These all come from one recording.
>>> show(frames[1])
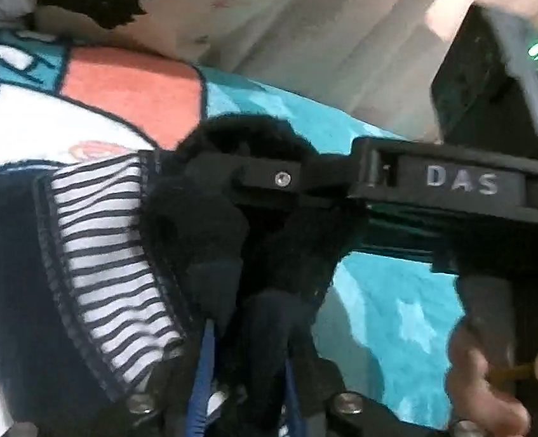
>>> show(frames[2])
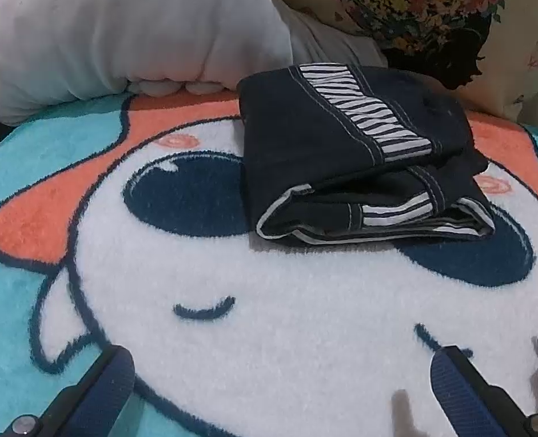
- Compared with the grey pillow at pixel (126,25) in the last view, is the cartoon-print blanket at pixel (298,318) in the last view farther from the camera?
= no
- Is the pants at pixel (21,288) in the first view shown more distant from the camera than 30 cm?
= no
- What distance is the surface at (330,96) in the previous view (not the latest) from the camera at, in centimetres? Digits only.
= 53.7
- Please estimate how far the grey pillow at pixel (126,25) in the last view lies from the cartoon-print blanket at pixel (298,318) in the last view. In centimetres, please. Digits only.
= 27.1
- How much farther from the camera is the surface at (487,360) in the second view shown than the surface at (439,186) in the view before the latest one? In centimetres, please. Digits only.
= 3.9
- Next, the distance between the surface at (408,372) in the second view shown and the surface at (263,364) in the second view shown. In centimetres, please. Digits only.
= 6.2
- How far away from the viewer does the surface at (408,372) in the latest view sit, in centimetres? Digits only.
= 12.9
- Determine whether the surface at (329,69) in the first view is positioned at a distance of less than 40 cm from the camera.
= no
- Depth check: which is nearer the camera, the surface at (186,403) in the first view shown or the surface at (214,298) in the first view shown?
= surface at (186,403) in the first view shown
